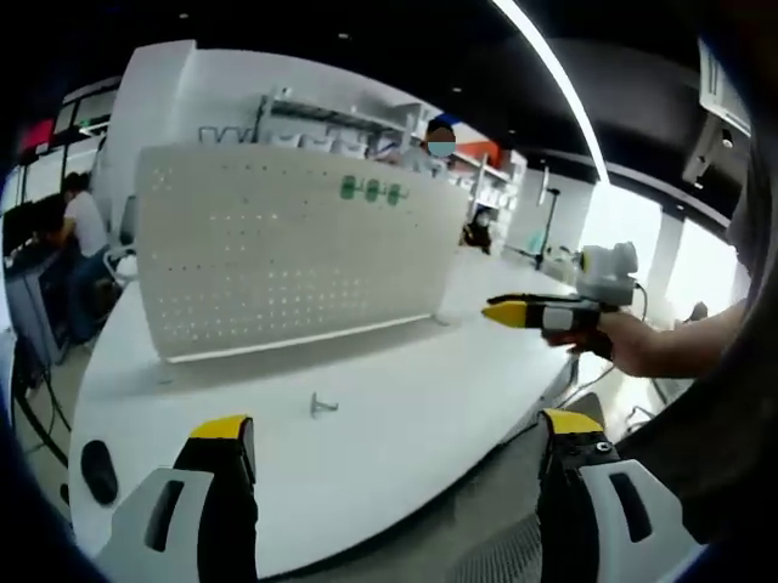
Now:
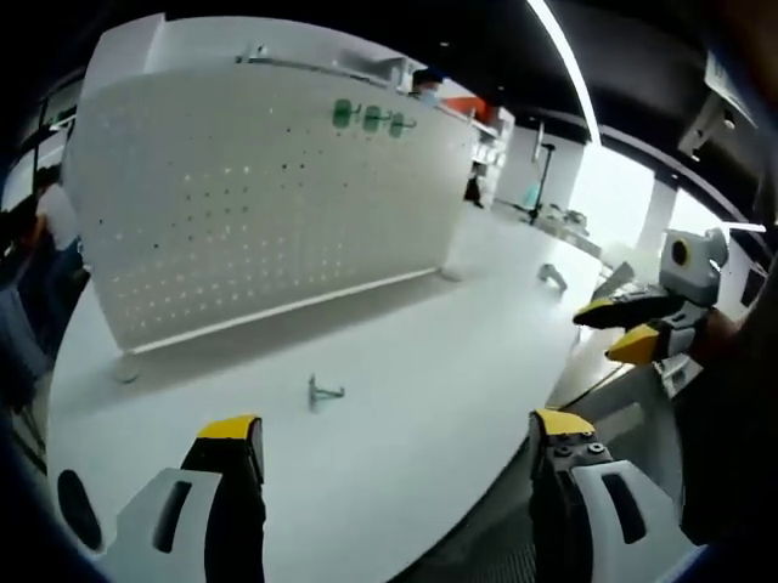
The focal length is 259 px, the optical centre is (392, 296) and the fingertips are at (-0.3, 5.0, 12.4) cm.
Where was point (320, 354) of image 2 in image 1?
[326, 377]
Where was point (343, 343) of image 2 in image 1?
[344, 371]
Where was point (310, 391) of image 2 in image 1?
[312, 404]
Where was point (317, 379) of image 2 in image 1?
[318, 395]
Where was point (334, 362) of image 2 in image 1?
[338, 384]
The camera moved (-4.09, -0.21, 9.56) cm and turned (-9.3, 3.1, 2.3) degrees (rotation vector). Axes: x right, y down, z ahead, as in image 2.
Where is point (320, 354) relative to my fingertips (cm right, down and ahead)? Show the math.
Same point in image 1: (326, 377)
Lens distortion: too large to triangulate
Depth by eye ≈ 34.2 cm
Right of the camera ≈ -10.0 cm
Down from the camera ≈ 7.9 cm
Offset = (right, down, depth) - fingertips = (-10.0, 7.9, 34.2) - (-0.3, 5.0, 12.4) = (-9.7, 2.9, 21.8) cm
Between the fingers? no
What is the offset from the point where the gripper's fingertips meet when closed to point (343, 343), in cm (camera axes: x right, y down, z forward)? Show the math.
Same point in image 1: (344, 371)
Lens distortion: too large to triangulate
Depth by eye ≈ 37.0 cm
Right of the camera ≈ -7.2 cm
Down from the camera ≈ 6.8 cm
Offset = (right, down, depth) - fingertips = (-7.2, 6.8, 37.0) - (-0.3, 5.0, 12.4) = (-6.9, 1.8, 24.6) cm
Between the fingers? no
